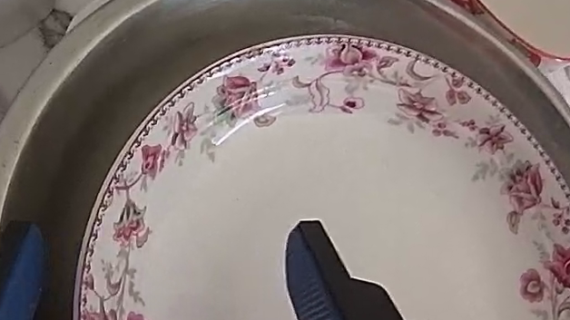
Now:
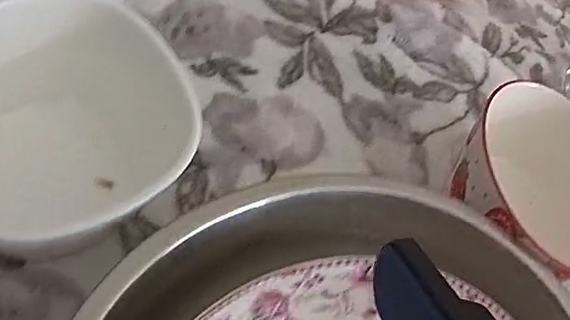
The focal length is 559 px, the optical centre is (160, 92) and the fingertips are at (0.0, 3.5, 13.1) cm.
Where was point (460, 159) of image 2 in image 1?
out of view
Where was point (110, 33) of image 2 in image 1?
out of view
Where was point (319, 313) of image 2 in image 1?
[293, 106]
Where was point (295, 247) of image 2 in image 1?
[249, 35]
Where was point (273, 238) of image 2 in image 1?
[222, 32]
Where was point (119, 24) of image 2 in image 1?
out of view
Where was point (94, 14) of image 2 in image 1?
out of view
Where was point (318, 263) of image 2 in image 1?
[284, 43]
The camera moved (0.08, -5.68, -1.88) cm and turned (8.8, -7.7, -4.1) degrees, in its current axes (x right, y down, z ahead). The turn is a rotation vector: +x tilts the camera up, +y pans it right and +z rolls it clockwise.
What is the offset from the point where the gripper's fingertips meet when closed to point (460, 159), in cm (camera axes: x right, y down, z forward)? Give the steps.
Same point in image 1: out of view, so can't triangulate
Depth ≈ 25.9 cm
Right of the camera ≈ 15.6 cm
Down from the camera ≈ 3.5 cm
Offset = (right, down, depth) - fingertips = (15.6, 3.5, 25.9) - (0.0, 3.5, 13.1) = (15.6, 0.0, 12.8) cm
Between the fingers? no
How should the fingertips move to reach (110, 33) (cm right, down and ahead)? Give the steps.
Same point in image 1: out of view, so can't triangulate
Depth ≈ 24.7 cm
Right of the camera = (x - centre x) · depth / focal length = (110 - 160) · 24.7 / 559 = -2.2 cm
Down from the camera = (y - centre y) · depth / focal length = (33 - 92) · 24.7 / 559 = -2.6 cm
Offset = (right, down, depth) - fingertips = (-2.2, -2.6, 24.7) - (0.0, 3.5, 13.1) = (-2.2, -6.1, 11.6) cm
Between the fingers? no
